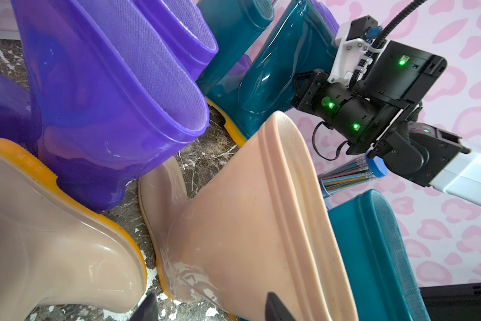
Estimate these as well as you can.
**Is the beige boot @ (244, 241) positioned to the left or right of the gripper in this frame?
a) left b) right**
b)

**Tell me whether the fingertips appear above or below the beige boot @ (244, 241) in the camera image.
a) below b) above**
a)

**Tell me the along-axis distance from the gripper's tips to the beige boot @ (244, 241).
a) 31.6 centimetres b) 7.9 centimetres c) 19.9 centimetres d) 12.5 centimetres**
b)

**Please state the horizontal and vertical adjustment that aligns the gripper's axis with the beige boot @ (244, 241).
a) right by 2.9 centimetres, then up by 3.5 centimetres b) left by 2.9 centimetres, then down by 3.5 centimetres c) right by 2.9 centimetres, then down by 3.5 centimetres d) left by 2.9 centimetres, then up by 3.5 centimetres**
c)

